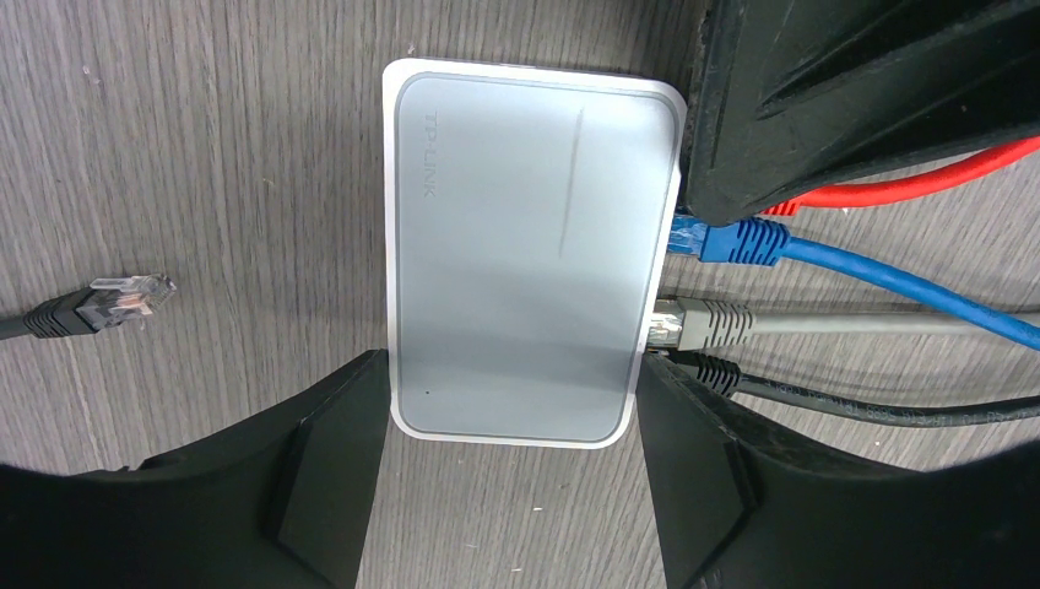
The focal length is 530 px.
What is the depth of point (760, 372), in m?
0.175
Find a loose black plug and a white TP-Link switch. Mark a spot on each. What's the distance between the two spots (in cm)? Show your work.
Loose black plug: pixel (104, 304), depth ~ 14.0 cm
White TP-Link switch: pixel (527, 246), depth ~ 13.0 cm
Difference across the image ~ 11.4 cm
Depth difference = 14.0 - 13.0 = 1.0 cm
Straight-line distance = sqrt(difference across the image**2 + depth difference**2) = sqrt(11.4**2 + 1.0**2) = 11.4 cm
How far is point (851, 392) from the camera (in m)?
0.180
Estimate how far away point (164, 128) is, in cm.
13.8
